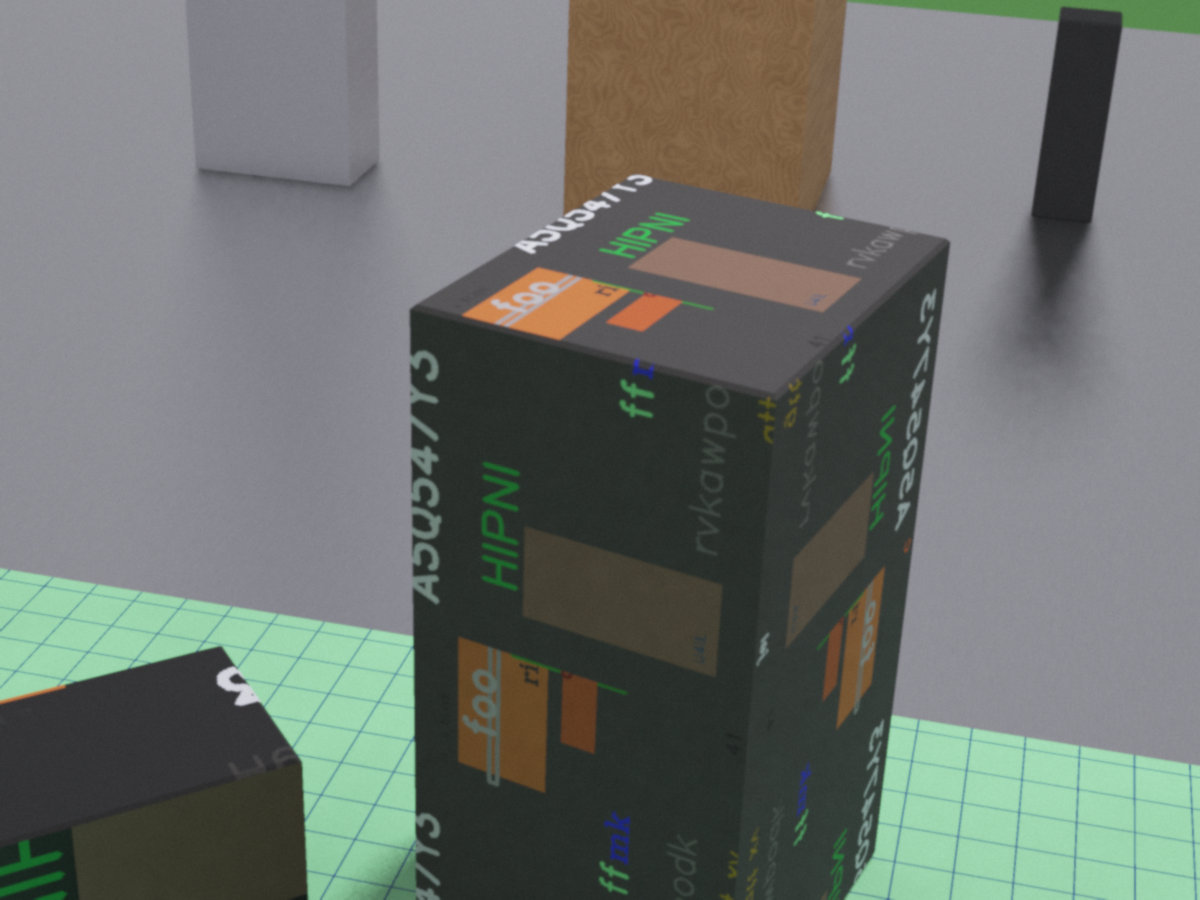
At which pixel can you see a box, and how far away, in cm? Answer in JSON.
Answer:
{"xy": [665, 548], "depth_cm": 30.7}

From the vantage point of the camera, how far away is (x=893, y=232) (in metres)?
0.350

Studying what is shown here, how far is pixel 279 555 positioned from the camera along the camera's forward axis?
7.346 feet

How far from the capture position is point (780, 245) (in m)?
0.343

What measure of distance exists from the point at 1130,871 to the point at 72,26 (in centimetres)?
416.4

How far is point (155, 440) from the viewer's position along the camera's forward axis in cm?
248.8

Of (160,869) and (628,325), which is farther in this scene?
(160,869)

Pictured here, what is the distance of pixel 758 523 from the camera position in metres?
0.297

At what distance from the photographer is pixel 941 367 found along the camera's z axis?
9.111 feet

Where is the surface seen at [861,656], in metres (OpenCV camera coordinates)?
(0.049, 0.039, 0.364)

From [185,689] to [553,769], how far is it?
0.087 m

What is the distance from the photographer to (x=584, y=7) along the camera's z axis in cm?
303.7

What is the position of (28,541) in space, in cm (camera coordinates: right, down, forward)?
(-66.3, 10.6, 224.8)

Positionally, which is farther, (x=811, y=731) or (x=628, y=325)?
(x=811, y=731)

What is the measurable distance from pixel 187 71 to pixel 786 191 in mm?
1486

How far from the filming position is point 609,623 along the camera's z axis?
319 millimetres

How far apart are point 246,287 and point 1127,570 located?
55.00 inches

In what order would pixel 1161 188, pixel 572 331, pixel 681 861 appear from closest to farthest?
pixel 572 331, pixel 681 861, pixel 1161 188
